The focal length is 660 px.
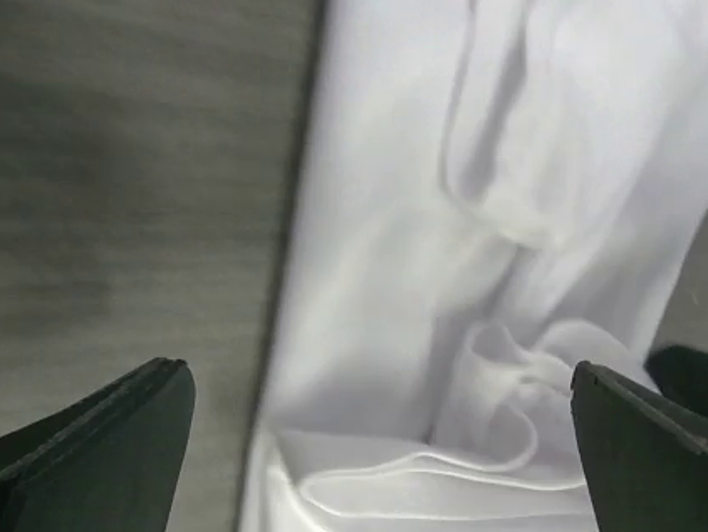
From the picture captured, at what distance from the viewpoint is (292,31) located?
176mm

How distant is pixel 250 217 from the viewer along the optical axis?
18.5cm

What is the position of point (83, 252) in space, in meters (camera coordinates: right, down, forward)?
(-0.065, -0.003, 0.164)

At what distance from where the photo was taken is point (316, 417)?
0.214 m

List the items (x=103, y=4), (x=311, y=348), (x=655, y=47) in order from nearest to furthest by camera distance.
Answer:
(x=103, y=4) < (x=311, y=348) < (x=655, y=47)

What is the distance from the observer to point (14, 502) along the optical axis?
0.080 metres

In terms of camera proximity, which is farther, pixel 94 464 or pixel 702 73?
pixel 702 73

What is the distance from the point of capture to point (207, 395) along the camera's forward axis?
193 mm

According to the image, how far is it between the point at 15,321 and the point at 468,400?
14.5cm

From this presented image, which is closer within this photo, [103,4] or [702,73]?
[103,4]

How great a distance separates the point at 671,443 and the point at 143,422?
8.9cm

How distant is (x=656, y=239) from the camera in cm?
27.3

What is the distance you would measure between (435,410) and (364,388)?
0.106 feet

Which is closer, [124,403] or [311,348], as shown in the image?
[124,403]

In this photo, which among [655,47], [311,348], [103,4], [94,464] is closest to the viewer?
[94,464]

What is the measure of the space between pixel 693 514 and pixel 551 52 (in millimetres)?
164

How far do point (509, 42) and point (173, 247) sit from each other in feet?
0.384

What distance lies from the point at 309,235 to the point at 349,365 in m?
0.047

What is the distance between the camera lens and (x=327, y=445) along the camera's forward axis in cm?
20.2

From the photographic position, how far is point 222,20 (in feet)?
0.545

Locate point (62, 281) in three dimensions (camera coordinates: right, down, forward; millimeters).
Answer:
(-70, 4, 163)

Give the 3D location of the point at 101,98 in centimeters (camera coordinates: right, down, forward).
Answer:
(-5.8, -3.8, 15.7)

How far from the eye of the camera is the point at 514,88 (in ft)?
0.659
